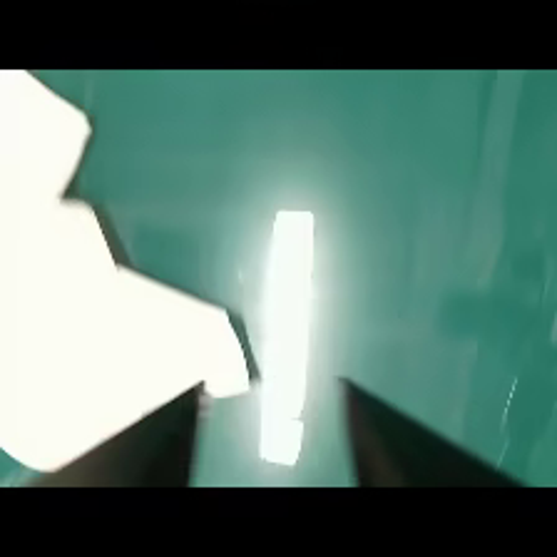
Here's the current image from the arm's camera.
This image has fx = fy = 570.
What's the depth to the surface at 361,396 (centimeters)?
~15.4cm
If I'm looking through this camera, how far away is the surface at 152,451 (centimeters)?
~11.7cm
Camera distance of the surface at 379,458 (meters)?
~0.137m
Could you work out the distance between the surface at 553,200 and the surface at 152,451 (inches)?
~12.7in
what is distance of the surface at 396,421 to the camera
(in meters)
~0.136m
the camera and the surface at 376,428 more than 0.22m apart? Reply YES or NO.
NO
